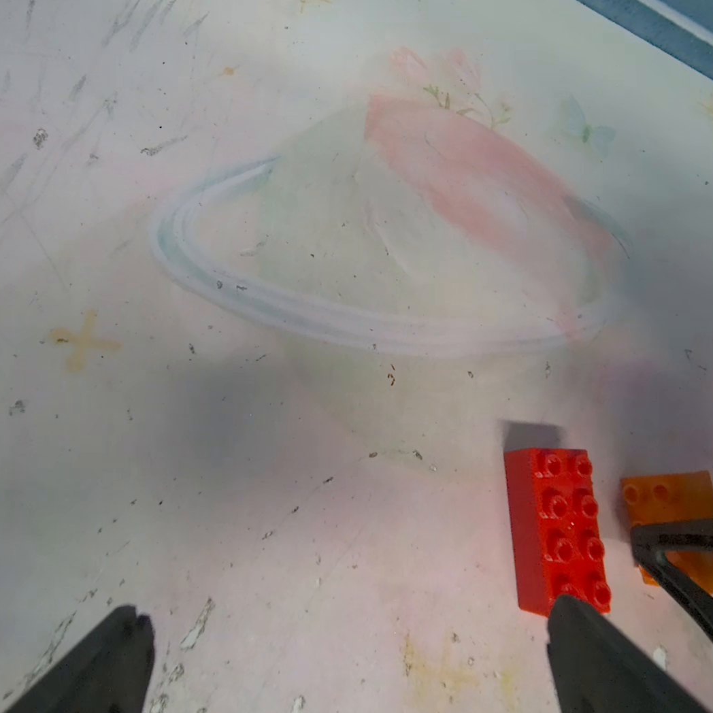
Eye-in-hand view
If I'm looking into the lens and want the orange lego seen at (665, 498) moved next to the red lego brick seen at (551, 489), do I move it to my right or left? right
After mirroring the image horizontally, which of the two has the smaller x coordinate, the orange lego seen at (665, 498) or the red lego brick seen at (551, 489)? the orange lego
